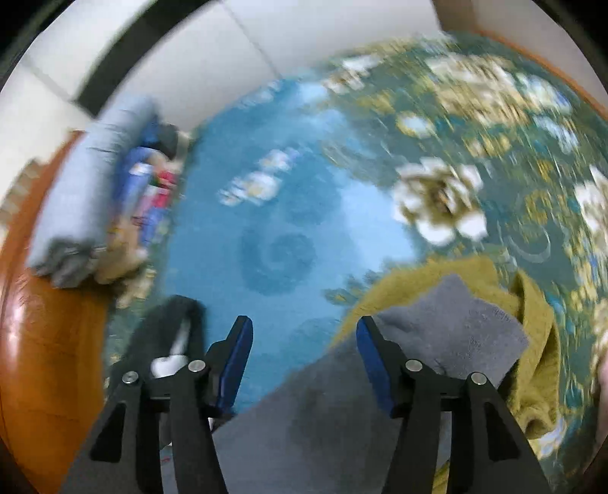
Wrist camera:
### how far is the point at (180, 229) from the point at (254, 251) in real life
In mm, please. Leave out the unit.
322

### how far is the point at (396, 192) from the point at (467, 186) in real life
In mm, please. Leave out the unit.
119

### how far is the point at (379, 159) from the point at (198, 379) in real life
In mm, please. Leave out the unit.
423

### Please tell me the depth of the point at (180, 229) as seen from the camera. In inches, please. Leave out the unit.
23.6

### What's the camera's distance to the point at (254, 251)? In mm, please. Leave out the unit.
426

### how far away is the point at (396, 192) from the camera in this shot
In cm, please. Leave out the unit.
33.9

